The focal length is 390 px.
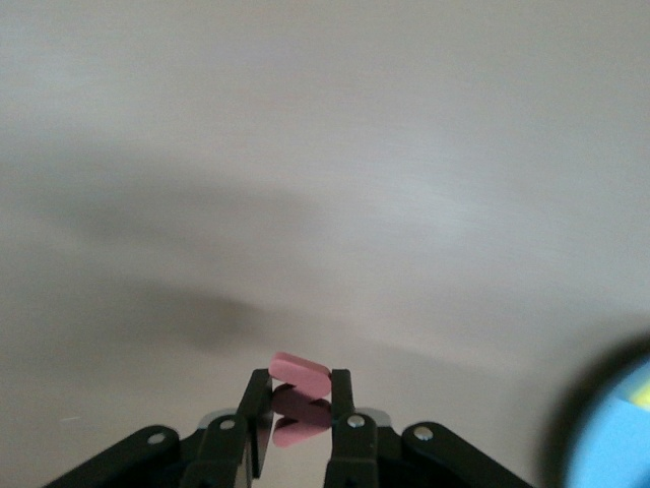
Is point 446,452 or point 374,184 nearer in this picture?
point 446,452

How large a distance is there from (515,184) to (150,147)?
22.1 cm

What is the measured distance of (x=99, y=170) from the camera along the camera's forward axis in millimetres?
223

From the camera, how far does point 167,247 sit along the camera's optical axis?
23.1 cm

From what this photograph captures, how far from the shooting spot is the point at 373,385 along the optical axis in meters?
0.254

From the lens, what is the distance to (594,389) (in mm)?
268

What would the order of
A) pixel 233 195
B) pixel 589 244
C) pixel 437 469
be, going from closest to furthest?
pixel 437 469 < pixel 233 195 < pixel 589 244

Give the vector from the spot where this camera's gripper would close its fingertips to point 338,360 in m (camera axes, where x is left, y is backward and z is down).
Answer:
(-0.018, -0.086, 0.013)

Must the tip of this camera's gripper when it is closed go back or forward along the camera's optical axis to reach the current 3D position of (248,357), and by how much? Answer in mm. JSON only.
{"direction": "forward", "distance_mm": 80}

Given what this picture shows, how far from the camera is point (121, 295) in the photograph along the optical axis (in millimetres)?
232

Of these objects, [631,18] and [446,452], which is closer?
[446,452]

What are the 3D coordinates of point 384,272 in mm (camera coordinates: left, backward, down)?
(-36, -246, 17)

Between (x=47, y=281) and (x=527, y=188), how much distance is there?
0.973ft

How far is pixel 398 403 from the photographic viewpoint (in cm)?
25.7

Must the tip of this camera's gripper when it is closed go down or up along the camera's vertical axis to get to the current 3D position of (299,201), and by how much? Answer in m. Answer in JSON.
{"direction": "up", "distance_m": 0.086}

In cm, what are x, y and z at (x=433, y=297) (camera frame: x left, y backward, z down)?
(-6.8, -25.0, 3.3)

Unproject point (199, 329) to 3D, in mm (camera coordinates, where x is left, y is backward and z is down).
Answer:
(78, -239, 51)

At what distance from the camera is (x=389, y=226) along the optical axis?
0.242 m

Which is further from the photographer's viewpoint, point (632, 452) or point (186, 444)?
point (632, 452)

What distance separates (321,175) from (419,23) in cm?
10.6

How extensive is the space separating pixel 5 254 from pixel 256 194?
0.147 metres

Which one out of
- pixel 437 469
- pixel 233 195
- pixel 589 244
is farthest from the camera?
pixel 589 244

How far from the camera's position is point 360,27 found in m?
0.227

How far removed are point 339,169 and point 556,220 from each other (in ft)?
0.473

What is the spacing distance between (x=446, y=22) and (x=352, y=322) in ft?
0.621

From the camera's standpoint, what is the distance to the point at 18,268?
225 millimetres

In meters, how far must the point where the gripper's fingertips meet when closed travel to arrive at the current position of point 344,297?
0.089
